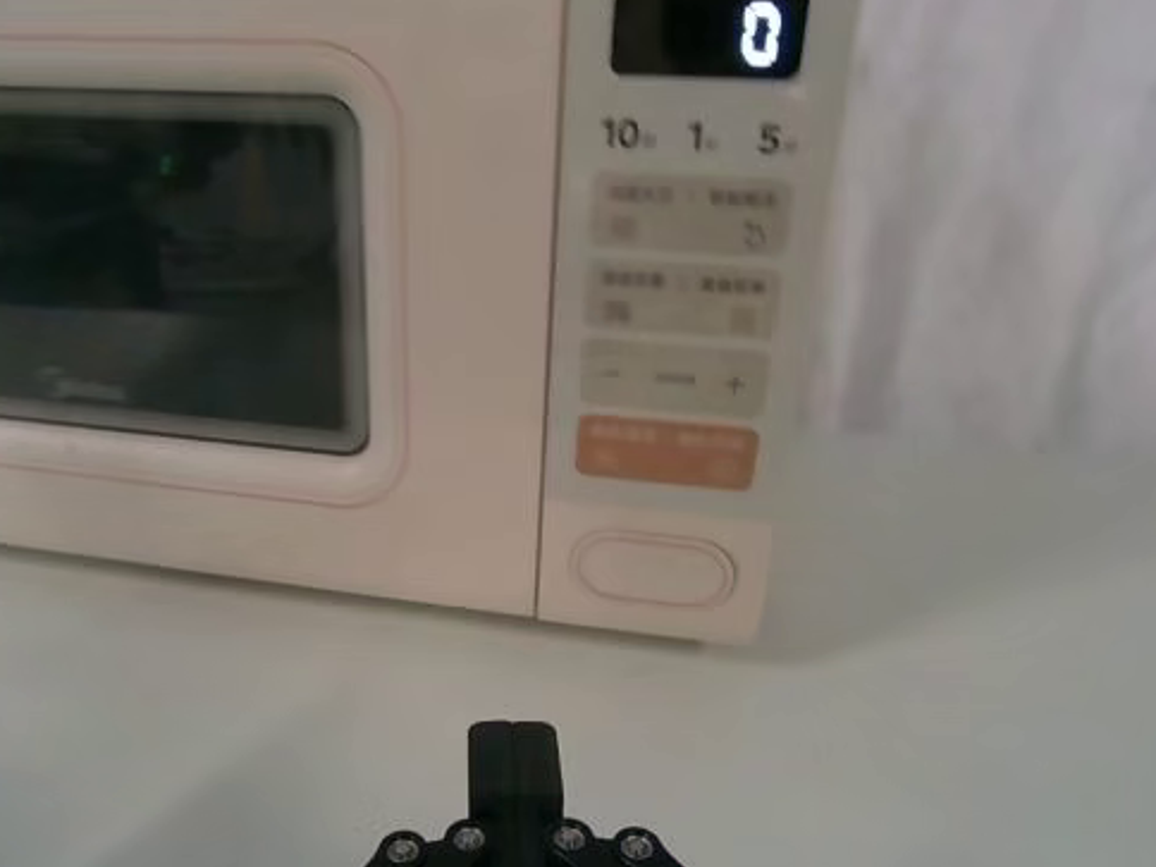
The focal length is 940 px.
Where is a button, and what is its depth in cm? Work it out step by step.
Pixel: (655, 567)
Opposite edges: (573, 563), (737, 574)
Apparent size = sqrt((737 - 573)**2 + (574 - 563)**2) = 164 px
Physical size ~ 5.7 cm
Depth = focal length * physical size / apparent size = 940 * 5.7 / 164 = 32.7 cm
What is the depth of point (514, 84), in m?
0.272
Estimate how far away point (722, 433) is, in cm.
30.4
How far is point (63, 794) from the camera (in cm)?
29.1
